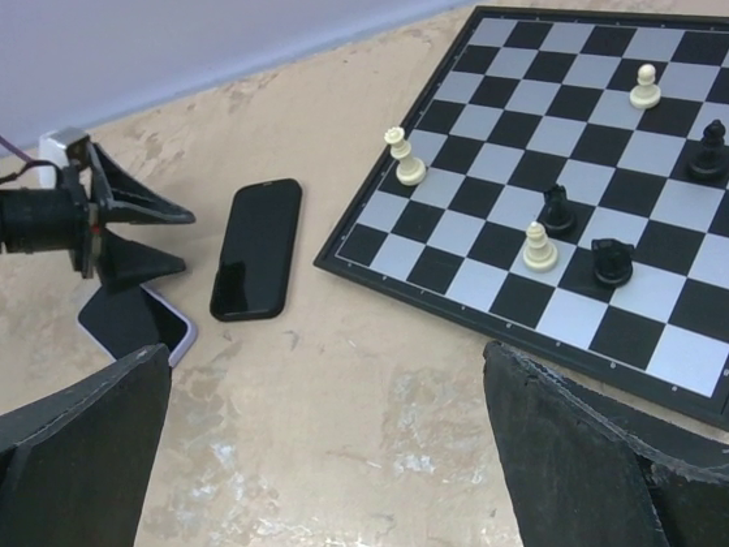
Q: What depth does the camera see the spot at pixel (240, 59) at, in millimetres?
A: 714
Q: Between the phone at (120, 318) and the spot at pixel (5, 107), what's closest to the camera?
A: phone at (120, 318)
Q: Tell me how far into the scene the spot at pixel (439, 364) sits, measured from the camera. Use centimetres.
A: 42.7
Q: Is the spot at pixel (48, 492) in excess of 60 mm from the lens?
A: yes
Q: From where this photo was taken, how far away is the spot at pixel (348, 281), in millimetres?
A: 493
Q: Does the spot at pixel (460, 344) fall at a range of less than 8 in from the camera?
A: no
